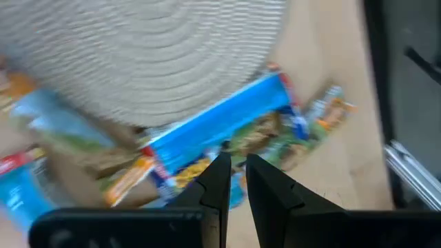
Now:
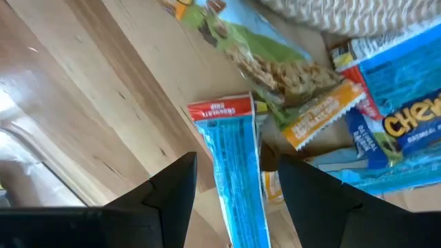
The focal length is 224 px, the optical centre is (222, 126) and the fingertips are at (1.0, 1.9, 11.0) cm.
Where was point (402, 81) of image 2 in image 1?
[177, 153]
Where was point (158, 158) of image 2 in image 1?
out of view
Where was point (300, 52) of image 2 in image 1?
[104, 141]
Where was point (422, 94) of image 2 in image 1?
[191, 159]
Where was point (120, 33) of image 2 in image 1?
out of view
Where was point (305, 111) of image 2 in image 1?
[118, 177]
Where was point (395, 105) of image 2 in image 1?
[174, 168]
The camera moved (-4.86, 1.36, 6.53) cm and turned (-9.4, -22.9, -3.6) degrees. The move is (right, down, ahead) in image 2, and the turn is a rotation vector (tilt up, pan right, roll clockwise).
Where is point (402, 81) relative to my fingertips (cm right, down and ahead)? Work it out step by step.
Same point in image 1: (177, 153)
Lens distortion: small
With the camera's turn undone = (177, 153) rotated by (9.4, 22.9, 3.6) degrees = (267, 116)
Disparity in x = 267 − 402 = -135 px
Pixels from centre = 267 − 222 = 45 px
Depth = (focal length × move right − pixels from centre × move ahead) ÷ disparity = (224 × (-4.86) − 45 × 6.53) ÷ (-135) = (-1088.64 − 293.85) ÷ (-135) = -1382.49 ÷ (-135) = 10.2 cm
Right of the camera = (x − centre x) × depth ÷ focal length = (402 − 222) × 10.2 ÷ 224 = 8.2 cm
Down from the camera = (y − centre y) × depth ÷ focal length = (81 − 126) × 10.2 ÷ 224 = -2.0 cm
Offset = (right, down, depth) − fingertips = (8.2, -2.0, 10.2) − (1.0, 1.9, 11.0) = (7.2, -3.9, -0.8) cm
If I closed now, would that point be between the fingertips? no
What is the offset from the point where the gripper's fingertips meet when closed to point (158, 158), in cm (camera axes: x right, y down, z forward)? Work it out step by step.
Same point in image 1: out of view, so can't triangulate
Estimated depth ≈ 15.2 cm
Right of the camera = (x − centre x) × depth ÷ focal length = (158 − 222) × 15.2 ÷ 224 = -4.3 cm
Down from the camera = (y − centre y) × depth ÷ focal length = (158 − 126) × 15.2 ÷ 224 = 2.2 cm
Offset = (right, down, depth) − fingertips = (-4.3, 2.2, 15.2) − (1.0, 1.9, 11.0) = (-5.3, 0.3, 4.2) cm
If I closed now, would that point be between the fingertips? no
